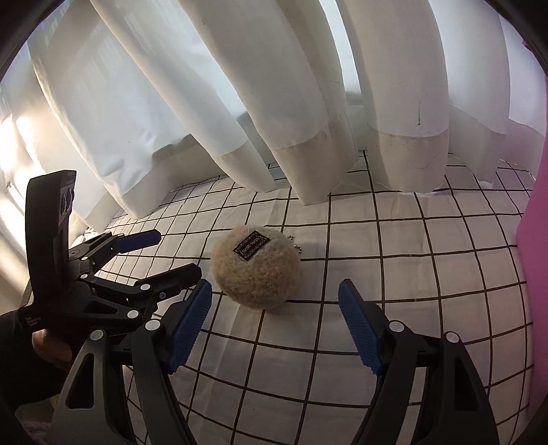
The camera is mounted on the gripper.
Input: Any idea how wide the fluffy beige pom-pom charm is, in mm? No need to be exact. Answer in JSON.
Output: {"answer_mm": 71}
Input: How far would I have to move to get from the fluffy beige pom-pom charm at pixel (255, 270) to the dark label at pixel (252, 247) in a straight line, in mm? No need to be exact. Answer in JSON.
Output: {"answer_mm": 20}
